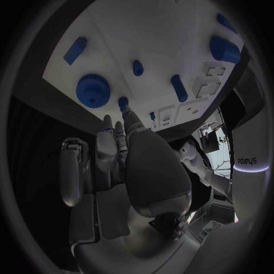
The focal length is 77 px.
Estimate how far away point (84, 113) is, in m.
0.171
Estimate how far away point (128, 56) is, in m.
0.074
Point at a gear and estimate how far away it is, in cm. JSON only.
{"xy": [92, 89], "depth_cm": 10.1}
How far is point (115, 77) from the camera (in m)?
0.109
